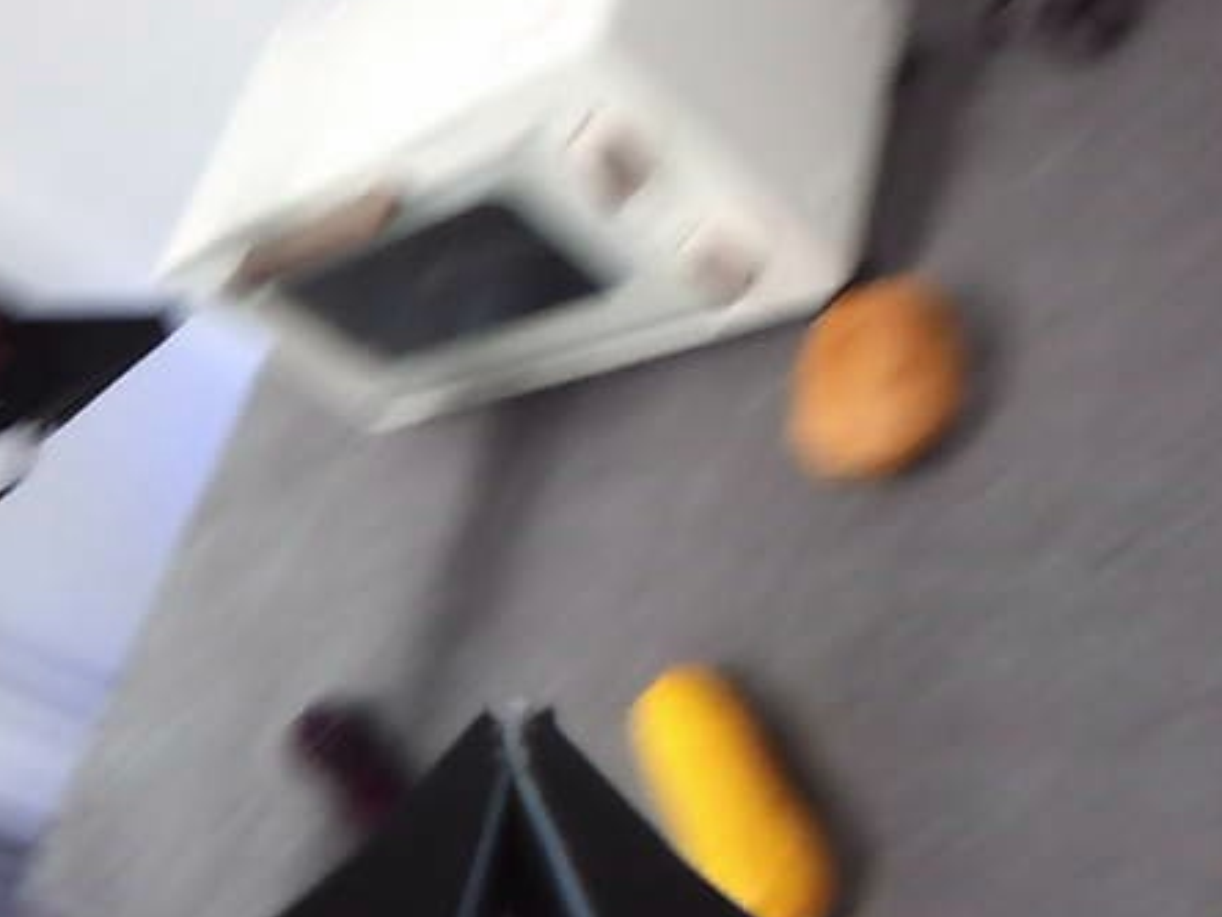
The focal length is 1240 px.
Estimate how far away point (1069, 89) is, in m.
0.579
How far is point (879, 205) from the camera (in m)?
0.631
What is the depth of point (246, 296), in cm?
73.9
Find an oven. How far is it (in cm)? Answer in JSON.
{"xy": [557, 150], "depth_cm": 54.0}
